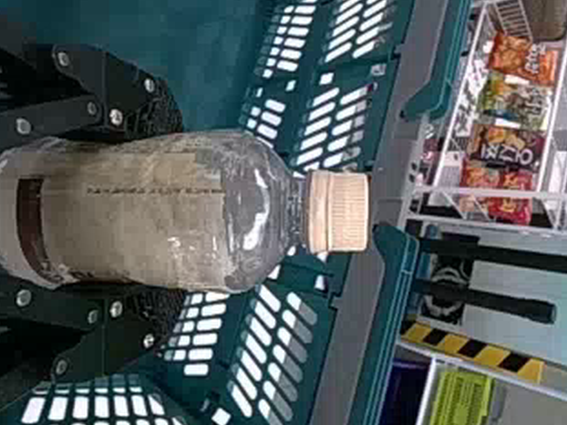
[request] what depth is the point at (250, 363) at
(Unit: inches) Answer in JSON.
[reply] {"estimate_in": 12.1}
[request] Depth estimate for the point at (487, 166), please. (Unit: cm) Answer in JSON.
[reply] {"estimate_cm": 120.0}
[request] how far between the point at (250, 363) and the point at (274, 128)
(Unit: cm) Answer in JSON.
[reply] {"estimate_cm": 20.5}
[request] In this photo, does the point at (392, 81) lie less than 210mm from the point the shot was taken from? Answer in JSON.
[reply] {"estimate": false}
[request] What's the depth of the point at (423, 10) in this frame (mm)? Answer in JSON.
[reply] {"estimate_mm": 281}
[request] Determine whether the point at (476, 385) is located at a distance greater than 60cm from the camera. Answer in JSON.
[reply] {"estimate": true}
